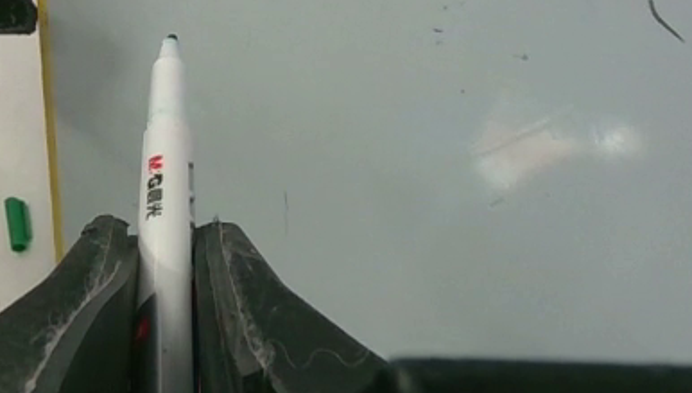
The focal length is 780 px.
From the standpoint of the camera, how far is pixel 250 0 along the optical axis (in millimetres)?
288

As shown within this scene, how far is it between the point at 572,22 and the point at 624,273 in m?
0.076

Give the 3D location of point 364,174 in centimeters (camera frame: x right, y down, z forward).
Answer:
(0.6, -0.8, 28.7)

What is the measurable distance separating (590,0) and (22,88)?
48.5cm

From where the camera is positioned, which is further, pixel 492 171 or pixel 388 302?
pixel 388 302

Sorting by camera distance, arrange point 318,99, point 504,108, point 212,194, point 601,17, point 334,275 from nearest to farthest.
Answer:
point 601,17, point 504,108, point 318,99, point 334,275, point 212,194

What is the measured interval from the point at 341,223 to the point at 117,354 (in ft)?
0.687

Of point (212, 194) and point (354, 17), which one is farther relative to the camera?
point (212, 194)

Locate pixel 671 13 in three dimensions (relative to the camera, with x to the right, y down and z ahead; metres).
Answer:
(0.082, -0.048, 0.218)

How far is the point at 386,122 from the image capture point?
0.275 m

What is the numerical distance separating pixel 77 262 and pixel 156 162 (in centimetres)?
3.9

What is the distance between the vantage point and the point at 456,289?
0.933 feet

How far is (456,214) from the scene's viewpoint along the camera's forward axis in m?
0.274

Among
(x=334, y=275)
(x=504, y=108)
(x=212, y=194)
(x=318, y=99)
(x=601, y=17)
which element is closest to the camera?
(x=601, y=17)

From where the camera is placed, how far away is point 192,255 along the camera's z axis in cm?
13.3

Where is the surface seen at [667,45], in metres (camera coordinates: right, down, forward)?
(0.082, -0.040, 0.222)

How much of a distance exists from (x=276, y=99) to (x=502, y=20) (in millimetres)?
92

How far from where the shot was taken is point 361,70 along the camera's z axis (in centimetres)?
27.3

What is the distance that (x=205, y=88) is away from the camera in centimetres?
31.5

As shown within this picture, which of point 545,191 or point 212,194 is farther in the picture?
point 212,194

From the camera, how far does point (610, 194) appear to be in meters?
0.245

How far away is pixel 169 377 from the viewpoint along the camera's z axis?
0.111 meters
